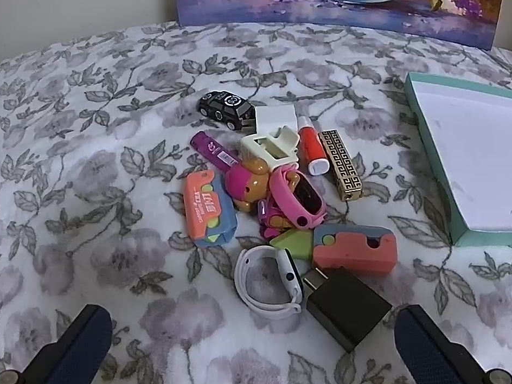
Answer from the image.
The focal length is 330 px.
(1) Across the image, toward the toy car, which way does the teal tray seen at (x=432, y=142) need to go? Left or right?
Solution: Left.
(2) Relative to the toy car seen at (x=226, y=107), where is the black charger seen at (x=345, y=308) along the camera's left/right, up/down and forward/back axes? In m, please.
Solution: 0.093 m right, then 0.181 m down, then 0.128 m back.
(3) Does the black charger have a width smaller than 0.031 m?
Solution: No.
(4) In the displayed image, does the black charger lie down or up relative to the teal tray seen at (x=432, y=142)?
Solution: Down.
